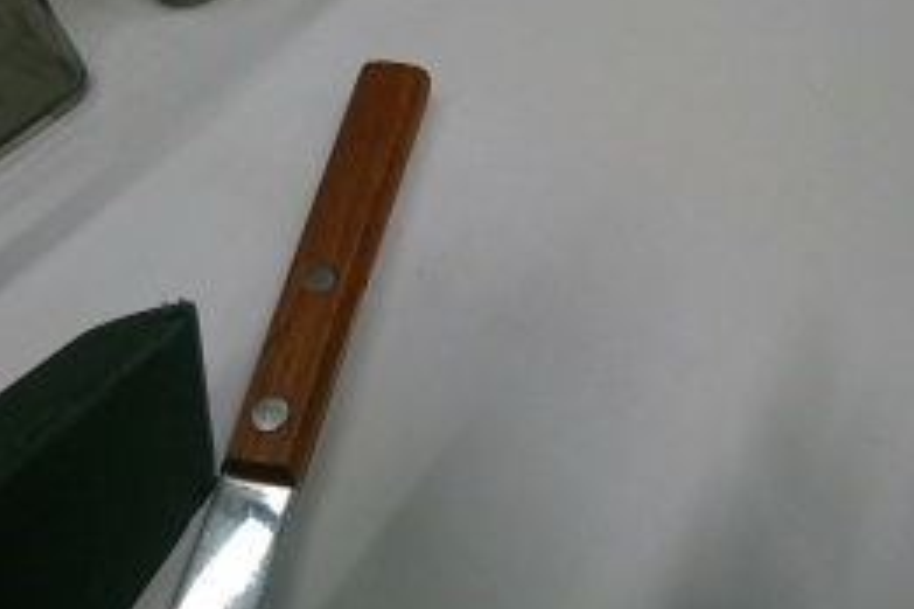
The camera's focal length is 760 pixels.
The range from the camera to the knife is 0.134 m.
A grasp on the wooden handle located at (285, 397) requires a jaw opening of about 0.013 m.
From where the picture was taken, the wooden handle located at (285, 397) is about 0.128 m away.
